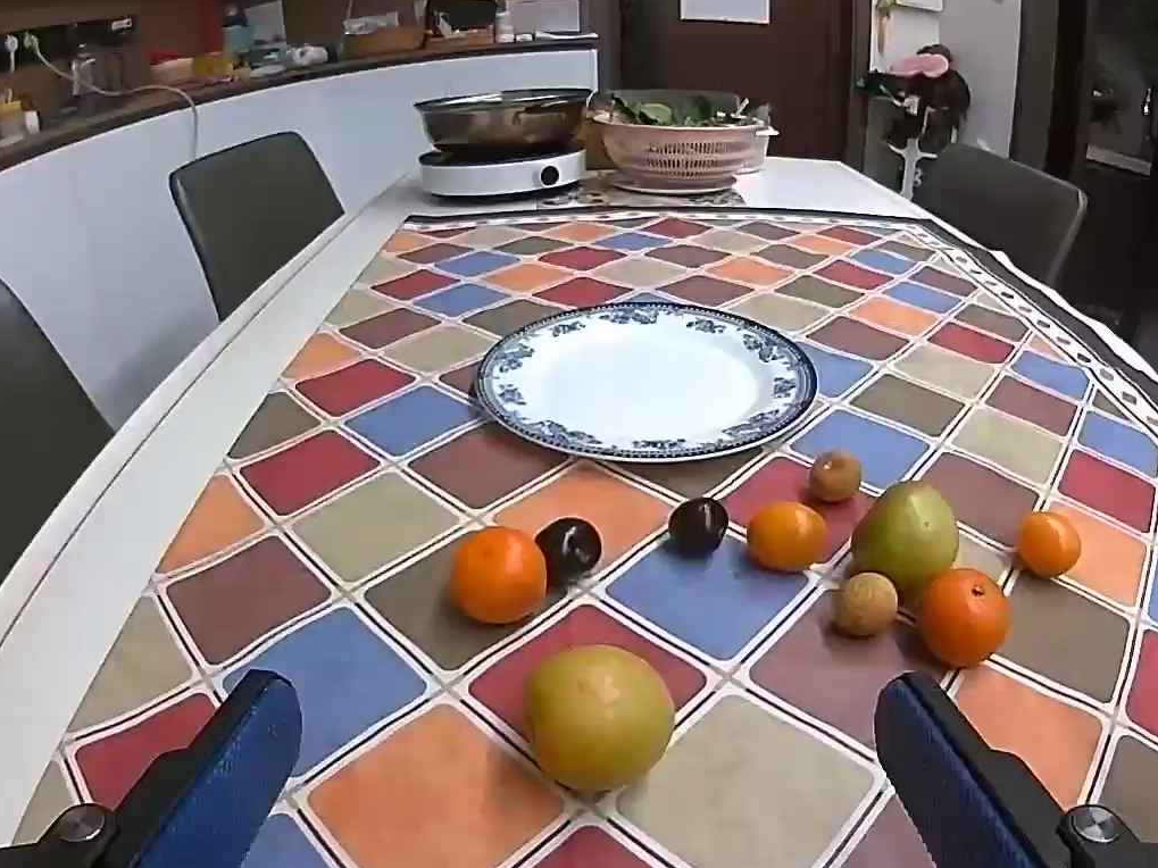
How far off is the yellow-green round fruit at (599, 716) from the steel pan at (502, 144)? Use a full sentence.
Answer: In the real scene, the steel pan and the yellow-green round fruit at (599, 716) are separated by 0.877 m, point to point.
The yellow-green round fruit at (599, 716) width? Use a full sentence.
Answer: The span of the yellow-green round fruit at (599, 716) from edge to edge is 0.047 m.
distance from camera to the blue-rimmed white plate? Use a full sentence.
Answer: The distance between the lens and the blue-rimmed white plate is 0.453 m.
What depth does the camera see the steel pan at? Use a full sentence.
Answer: Measured from the camera, the steel pan is 0.885 m away.
What's the spatial distance between the green pear-like fruit at (904, 537) and the blue-rimmed white plate at (647, 381)? Use a full sentence.
Answer: A string stretched from the green pear-like fruit at (904, 537) to the blue-rimmed white plate would measure 0.226 m.
